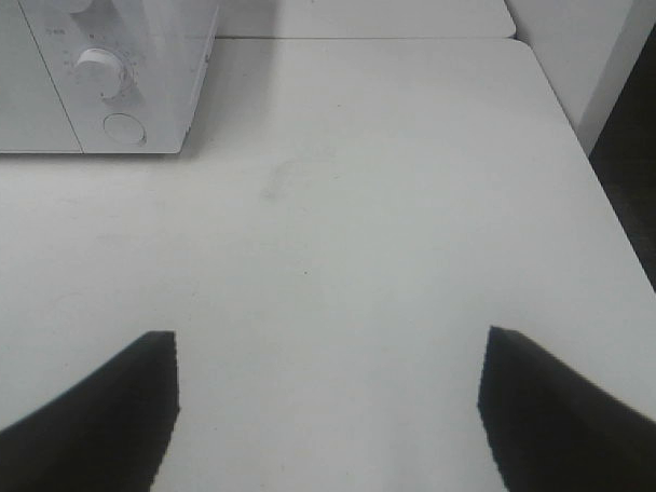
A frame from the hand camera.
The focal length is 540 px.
Query: Is the spot at pixel (400, 76) more remote from the camera than the spot at pixel (169, 154)?
Result: yes
Query: If you stretched a string from the spot at pixel (301, 449) straight to the spot at pixel (169, 154), how long would it be? [mm]
Result: 321 millimeters
Query: Say the depth of the spot at pixel (14, 171). [mm]
Result: 522 millimeters
Query: What is the depth value of the spot at pixel (459, 248)? [mm]
Result: 467 millimeters
Query: From the camera's point of view, is the spot at pixel (301, 449) or the spot at pixel (620, 315) farther away?
Result: the spot at pixel (620, 315)
Query: Give me the range from the camera to the spot at pixel (543, 306). [mm]
Result: 430 millimeters
